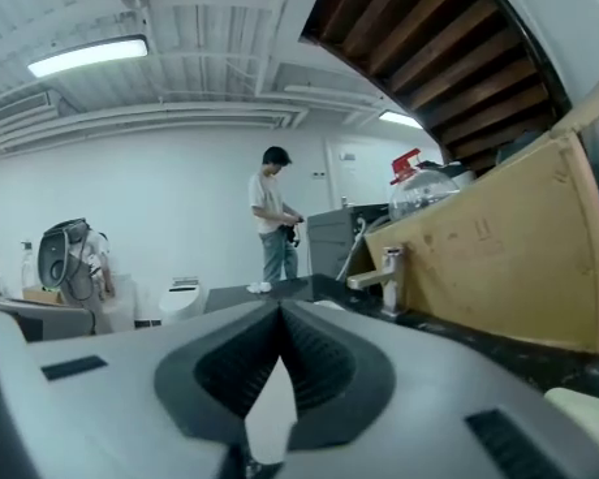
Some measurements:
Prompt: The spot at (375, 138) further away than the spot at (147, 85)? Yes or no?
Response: Yes

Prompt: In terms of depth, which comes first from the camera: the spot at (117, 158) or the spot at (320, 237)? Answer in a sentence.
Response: The spot at (117, 158) and the spot at (320, 237) differ in depth, and the closer of them is the spot at (320, 237).

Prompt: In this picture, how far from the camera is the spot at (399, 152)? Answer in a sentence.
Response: The range from the camera to the spot at (399, 152) is 341 centimetres.

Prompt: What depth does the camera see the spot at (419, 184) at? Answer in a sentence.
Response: From where the picture was taken, the spot at (419, 184) is about 56 centimetres away.

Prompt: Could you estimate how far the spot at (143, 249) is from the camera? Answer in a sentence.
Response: Relative to the camera, the spot at (143, 249) sits at a depth of 194 centimetres.

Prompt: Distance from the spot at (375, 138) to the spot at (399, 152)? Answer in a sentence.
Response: The actual distance between the spot at (399, 152) and the spot at (375, 138) is close to 62 centimetres.

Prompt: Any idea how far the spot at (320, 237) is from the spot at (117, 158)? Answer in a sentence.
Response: The spot at (320, 237) and the spot at (117, 158) sit about 267 centimetres from each other.

